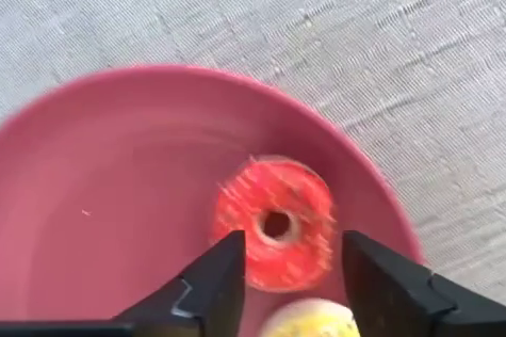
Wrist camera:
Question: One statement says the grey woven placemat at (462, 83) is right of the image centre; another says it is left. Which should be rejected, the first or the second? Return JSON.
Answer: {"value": "the second"}

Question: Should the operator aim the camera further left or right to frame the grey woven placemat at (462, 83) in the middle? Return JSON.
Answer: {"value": "right"}

